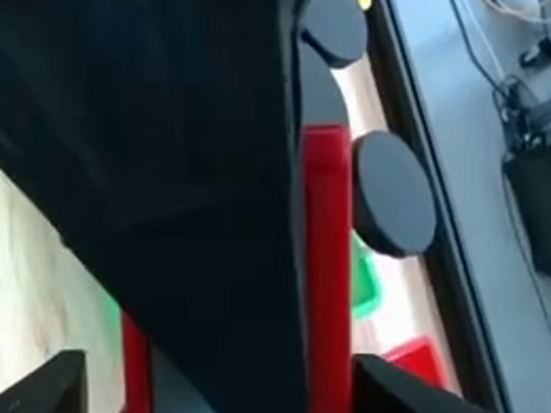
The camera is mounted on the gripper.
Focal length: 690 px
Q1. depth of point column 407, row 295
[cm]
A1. 43.4 cm

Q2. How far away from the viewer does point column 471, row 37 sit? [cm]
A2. 302.6 cm

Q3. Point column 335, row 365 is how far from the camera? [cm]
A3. 9.4 cm

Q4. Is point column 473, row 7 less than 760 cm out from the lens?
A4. yes

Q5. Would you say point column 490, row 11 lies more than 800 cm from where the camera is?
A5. no

